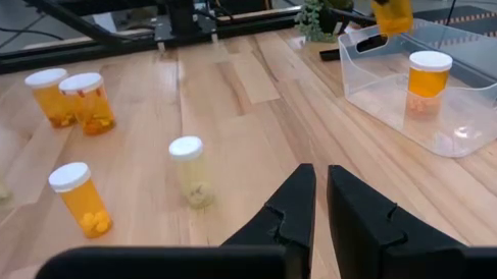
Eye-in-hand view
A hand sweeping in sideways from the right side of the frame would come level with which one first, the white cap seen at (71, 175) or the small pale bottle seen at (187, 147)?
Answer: the small pale bottle
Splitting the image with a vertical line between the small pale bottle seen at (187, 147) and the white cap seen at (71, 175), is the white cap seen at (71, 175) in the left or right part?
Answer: left
